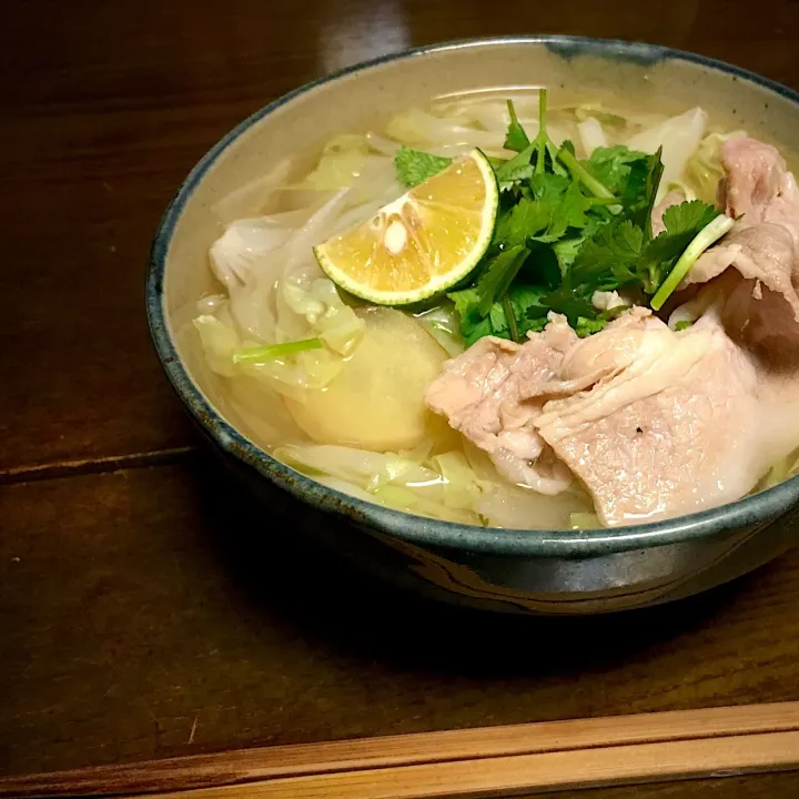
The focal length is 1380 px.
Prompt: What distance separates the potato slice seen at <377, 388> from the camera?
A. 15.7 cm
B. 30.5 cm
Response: B.

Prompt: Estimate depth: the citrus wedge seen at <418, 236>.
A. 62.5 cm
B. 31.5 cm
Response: B.

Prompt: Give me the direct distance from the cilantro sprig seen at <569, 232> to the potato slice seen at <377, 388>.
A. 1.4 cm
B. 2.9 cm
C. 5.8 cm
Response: C.

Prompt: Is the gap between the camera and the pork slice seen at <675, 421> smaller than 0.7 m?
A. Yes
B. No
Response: A.

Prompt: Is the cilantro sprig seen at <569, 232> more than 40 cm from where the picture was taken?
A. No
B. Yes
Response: A.

